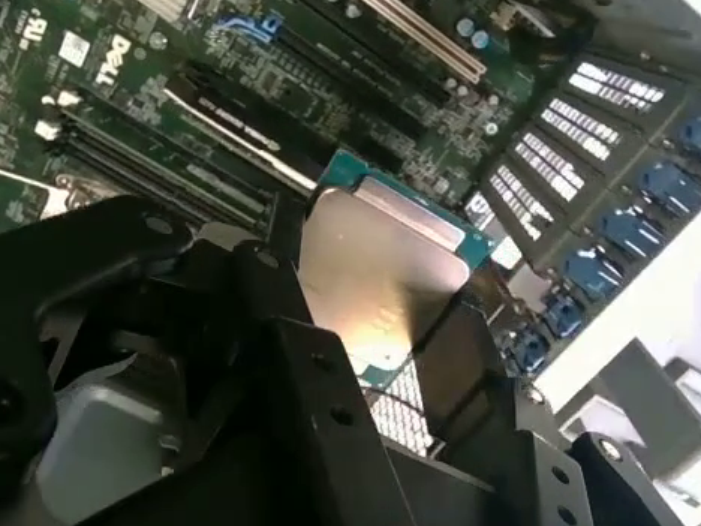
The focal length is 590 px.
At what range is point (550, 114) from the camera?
295 millimetres

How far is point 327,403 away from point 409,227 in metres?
0.07

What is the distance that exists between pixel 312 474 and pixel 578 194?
0.20m

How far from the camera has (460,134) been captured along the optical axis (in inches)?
12.60

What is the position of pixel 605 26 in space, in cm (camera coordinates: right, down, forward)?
(10.1, -9.4, 23.7)

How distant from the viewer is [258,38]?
0.30 metres

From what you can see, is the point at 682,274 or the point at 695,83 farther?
the point at 695,83

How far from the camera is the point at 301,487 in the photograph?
67mm

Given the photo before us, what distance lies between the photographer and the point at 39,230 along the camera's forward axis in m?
0.09

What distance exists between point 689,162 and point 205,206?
235 mm

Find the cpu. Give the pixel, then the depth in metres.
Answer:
(376, 271), 0.143 metres

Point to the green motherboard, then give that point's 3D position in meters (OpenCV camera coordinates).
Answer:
[56, 24], at (-0.143, -0.116, 0.292)

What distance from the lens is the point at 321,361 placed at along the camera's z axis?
8.7 cm

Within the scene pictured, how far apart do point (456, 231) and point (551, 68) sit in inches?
8.08

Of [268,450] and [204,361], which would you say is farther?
[204,361]

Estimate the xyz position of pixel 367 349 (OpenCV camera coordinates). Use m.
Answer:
(0.004, 0.023, 0.153)

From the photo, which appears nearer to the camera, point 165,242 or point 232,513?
point 232,513

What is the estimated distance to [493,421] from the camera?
11.1cm

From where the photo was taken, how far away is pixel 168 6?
28.6cm
